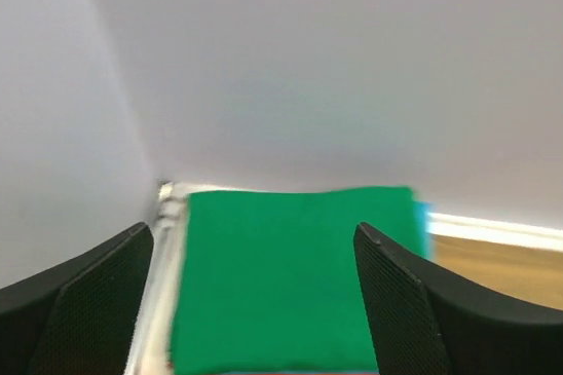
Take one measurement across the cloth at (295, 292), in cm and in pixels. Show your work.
Real size ≈ 19.6 cm
Opposite edges: (293, 194), (298, 369)
Size in pixels = √((298 − 293)² + (369 − 194)²) = 175 px
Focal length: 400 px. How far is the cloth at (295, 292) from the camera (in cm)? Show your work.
Distance = focal length × real size ÷ size in pixels = 400 × 19.6 ÷ 175 = 44.8 cm
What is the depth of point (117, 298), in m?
0.113
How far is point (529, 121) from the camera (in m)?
0.427
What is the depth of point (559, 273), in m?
0.528
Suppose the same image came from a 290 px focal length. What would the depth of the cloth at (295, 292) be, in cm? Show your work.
Distance = focal length × real size ÷ size in pixels = 290 × 19.6 ÷ 175 = 32.5 cm
